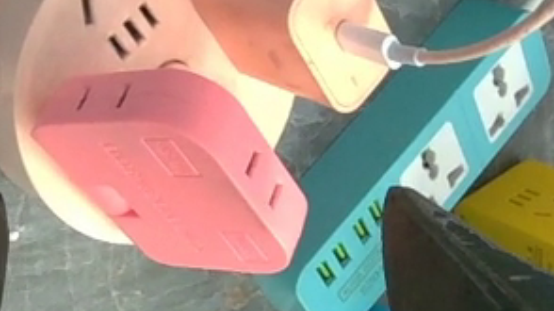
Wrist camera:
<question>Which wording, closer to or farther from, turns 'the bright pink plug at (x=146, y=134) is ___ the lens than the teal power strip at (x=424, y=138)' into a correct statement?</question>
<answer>closer to</answer>
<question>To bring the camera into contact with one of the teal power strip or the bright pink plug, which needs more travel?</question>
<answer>the teal power strip</answer>
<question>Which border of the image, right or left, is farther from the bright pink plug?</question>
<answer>right</answer>
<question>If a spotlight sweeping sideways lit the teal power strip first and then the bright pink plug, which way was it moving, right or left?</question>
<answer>left</answer>
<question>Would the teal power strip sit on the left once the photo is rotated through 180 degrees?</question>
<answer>yes</answer>
